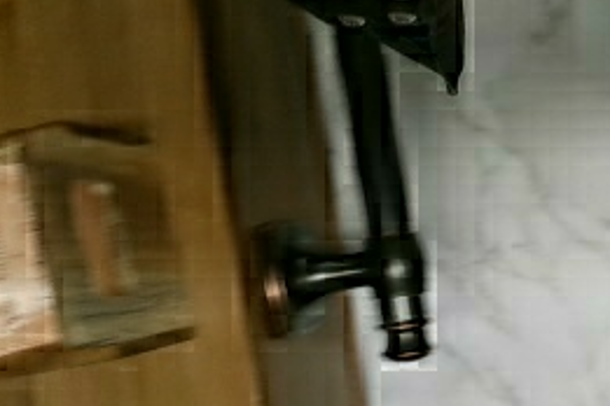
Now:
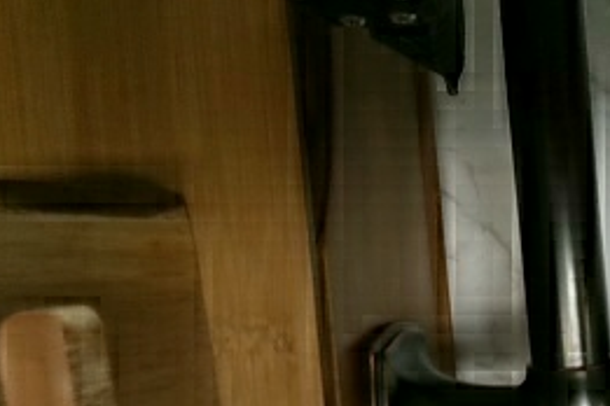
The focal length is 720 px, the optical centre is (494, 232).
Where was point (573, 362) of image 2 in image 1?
[389, 232]
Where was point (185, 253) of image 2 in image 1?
[155, 167]
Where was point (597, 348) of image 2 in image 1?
[401, 224]
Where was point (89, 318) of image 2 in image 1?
[110, 188]
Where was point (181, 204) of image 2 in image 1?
[148, 142]
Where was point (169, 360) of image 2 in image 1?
[149, 218]
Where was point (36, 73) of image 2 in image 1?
[68, 76]
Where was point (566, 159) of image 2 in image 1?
[377, 115]
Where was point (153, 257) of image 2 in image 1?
[138, 166]
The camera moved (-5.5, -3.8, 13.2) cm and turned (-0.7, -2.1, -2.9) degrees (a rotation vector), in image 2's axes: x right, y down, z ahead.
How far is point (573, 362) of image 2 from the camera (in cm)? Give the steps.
In image 1: (389, 232)
Lens distortion: small
With the camera's turn undone = (389, 232) rotated by (0.7, 2.1, 2.9) degrees = (416, 219)
Shift in x = 416 - 573 = -157 px
Pixels from centre = 416 - 494 = -78 px
Depth = (focal length * move right - pixels from centre * move ahead) / shift = (720 * (-5.5) - (-78) * 13.2) / (-157) = (-3960 - (-1029.6)) / (-157) = -2930.4 / (-157) = 18.7 cm
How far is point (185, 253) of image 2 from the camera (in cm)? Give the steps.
In image 1: (155, 167)
Lens distortion: small
With the camera's turn undone = (155, 167) rotated by (0.7, 2.1, 2.9) degrees = (190, 143)
Shift in y = 143 - 253 = -110 px
Pixels from centre = 143 - 232 = -89 px
Depth = (focal length * move down - pixels from centre * move ahead) / shift = (720 * (-3.8) - (-89) * 13.2) / (-110) = (-2736 - (-1174.8)) / (-110) = -1561.2 / (-110) = 14.2 cm
